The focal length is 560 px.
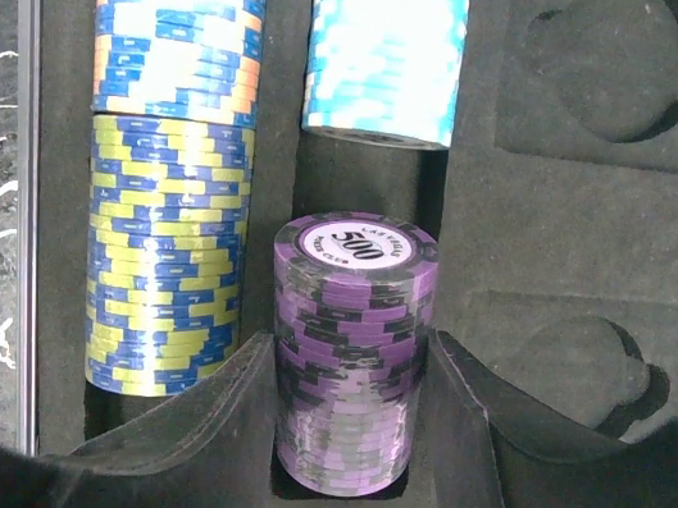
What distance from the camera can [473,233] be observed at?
15.4cm

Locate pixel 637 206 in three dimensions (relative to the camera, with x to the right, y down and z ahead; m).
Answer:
(0.087, -0.014, 0.158)

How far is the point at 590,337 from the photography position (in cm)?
18.6

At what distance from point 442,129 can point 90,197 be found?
0.088 metres

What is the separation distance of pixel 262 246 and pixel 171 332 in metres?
0.032

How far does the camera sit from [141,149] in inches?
4.98

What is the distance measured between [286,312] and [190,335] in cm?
2.6

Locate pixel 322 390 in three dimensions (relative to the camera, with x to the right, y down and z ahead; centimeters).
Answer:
(-0.4, 3.2, 12.9)

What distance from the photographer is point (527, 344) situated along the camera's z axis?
18.4cm

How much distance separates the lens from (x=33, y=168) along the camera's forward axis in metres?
0.140

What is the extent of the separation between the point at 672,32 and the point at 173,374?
0.181 m

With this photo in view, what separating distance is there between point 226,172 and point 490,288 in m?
0.079

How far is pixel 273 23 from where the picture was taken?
0.462 ft

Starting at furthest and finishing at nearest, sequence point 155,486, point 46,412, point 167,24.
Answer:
point 46,412
point 167,24
point 155,486

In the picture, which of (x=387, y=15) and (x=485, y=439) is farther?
(x=387, y=15)

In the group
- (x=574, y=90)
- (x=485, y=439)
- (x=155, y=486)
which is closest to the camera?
(x=155, y=486)

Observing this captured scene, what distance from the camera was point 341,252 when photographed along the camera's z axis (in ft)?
0.415

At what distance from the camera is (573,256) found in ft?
0.519

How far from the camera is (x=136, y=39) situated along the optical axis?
0.407ft

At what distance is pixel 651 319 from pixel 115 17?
177 millimetres

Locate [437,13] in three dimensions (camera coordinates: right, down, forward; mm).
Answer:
(23, -57, 131)

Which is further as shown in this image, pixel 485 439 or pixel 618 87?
pixel 618 87
